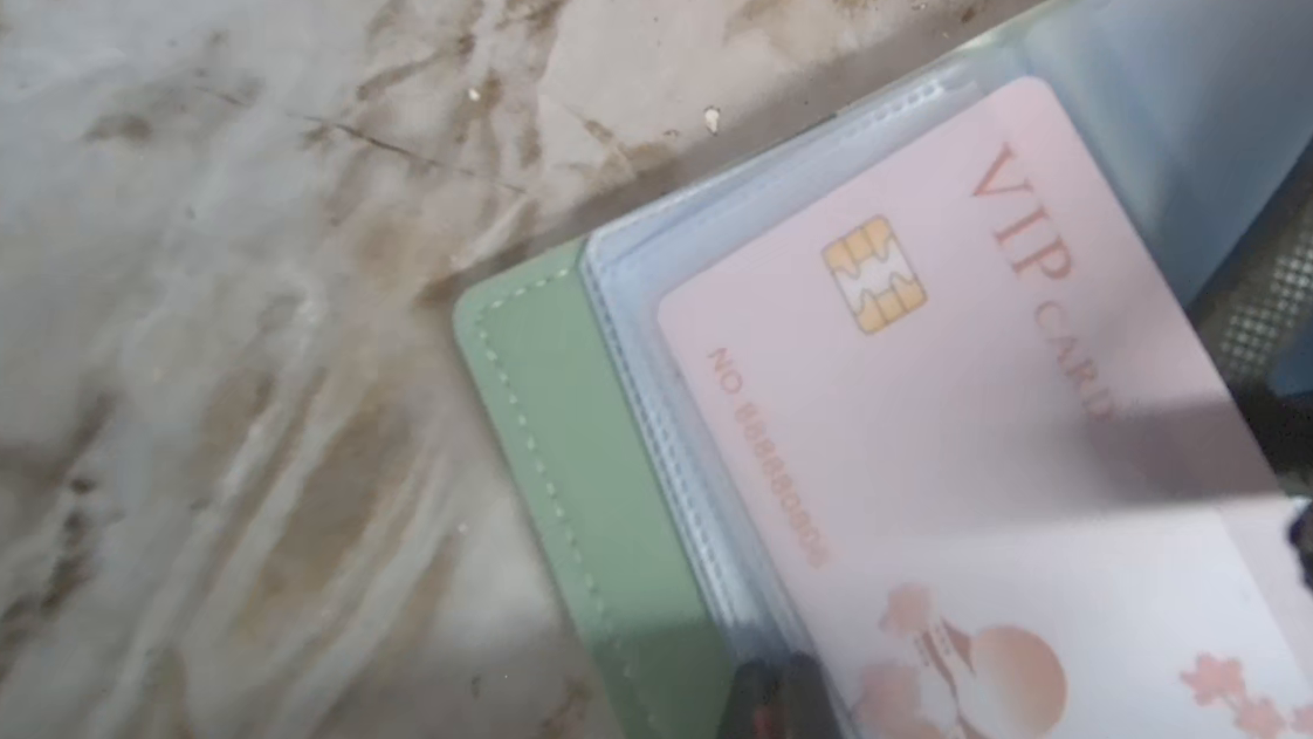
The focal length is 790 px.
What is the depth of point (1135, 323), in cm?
9.1
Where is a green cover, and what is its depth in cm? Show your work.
Pixel: (554, 449)
Edge pixels: (548, 570), (675, 526)
Span in the image = √((675 - 548)² + (570 - 526)²) = 134 px
Physical span ≈ 1.7 cm
Depth = focal length × physical span / span in the image = 790 × 1.7 / 134 = 10.0 cm
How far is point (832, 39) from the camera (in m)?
0.139
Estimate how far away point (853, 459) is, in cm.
9.5
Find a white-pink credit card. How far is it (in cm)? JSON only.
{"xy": [981, 399], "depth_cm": 9.3}
